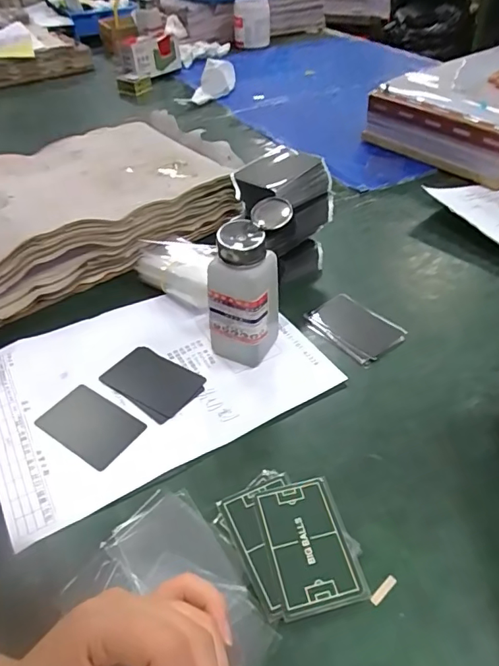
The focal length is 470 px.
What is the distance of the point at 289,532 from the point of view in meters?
0.321

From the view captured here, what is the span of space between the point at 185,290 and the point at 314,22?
4.976 feet

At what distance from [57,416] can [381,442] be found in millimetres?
280

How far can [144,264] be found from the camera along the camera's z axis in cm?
52.5

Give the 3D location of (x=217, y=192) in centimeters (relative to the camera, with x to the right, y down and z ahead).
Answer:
(-4.0, -17.7, 59.7)

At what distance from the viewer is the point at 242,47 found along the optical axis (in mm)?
1436

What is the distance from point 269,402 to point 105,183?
0.378 m

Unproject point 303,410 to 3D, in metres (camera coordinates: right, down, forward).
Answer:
(0.048, 0.069, 0.406)

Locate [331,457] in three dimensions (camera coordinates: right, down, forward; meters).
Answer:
(0.066, 0.100, 0.370)

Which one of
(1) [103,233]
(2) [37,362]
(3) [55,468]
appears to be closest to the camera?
(3) [55,468]

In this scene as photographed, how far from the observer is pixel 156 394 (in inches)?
16.74

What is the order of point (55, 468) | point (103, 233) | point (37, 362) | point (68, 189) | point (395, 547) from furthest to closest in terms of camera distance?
1. point (68, 189)
2. point (103, 233)
3. point (37, 362)
4. point (55, 468)
5. point (395, 547)

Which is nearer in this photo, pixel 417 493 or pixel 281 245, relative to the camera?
pixel 417 493

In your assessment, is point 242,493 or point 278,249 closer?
point 242,493

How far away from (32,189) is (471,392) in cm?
54.3

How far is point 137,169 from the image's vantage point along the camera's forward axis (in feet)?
2.050

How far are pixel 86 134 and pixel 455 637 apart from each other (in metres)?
0.752

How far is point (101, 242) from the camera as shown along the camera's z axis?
529 mm

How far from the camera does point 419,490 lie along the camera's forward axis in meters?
0.348

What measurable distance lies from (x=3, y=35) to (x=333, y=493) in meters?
1.517

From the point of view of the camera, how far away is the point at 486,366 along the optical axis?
43.7 cm

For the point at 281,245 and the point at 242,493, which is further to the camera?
the point at 281,245

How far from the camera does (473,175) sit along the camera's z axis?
0.705 metres
